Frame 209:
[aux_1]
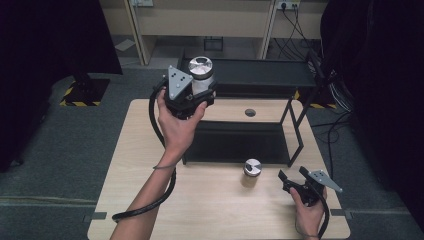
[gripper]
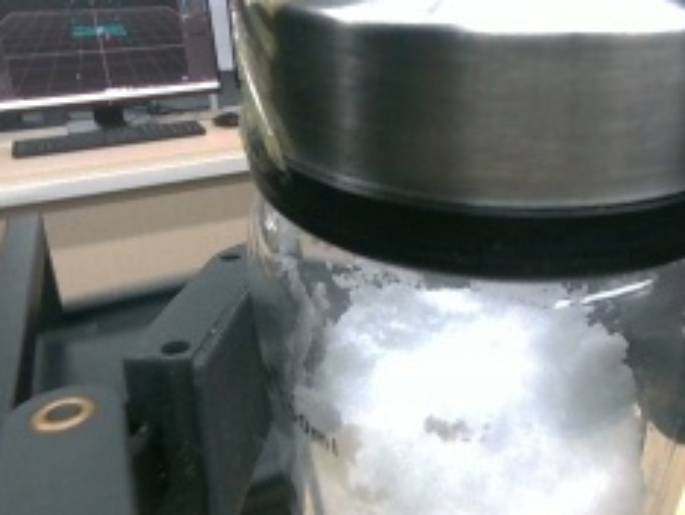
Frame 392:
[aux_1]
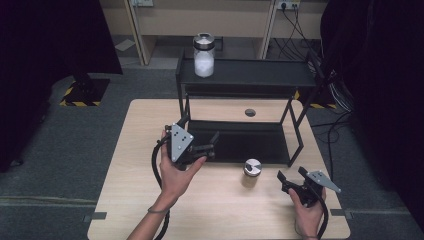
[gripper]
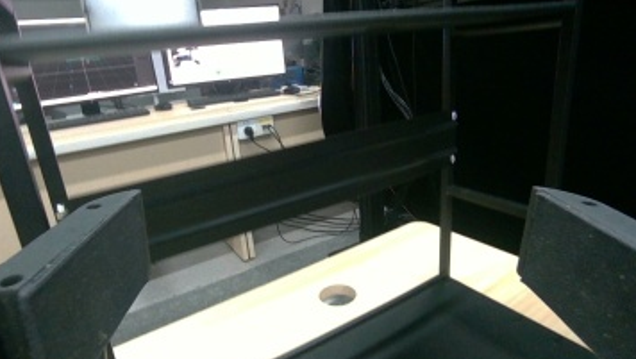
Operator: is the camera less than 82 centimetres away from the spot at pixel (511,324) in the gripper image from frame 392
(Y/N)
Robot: Y
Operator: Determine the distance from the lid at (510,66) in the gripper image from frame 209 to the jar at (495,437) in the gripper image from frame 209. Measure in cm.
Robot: roughly 4 centimetres
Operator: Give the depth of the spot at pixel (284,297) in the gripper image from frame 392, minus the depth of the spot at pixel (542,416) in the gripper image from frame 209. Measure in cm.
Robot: 36 centimetres
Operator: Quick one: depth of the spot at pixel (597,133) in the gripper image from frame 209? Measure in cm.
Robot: roughly 5 centimetres
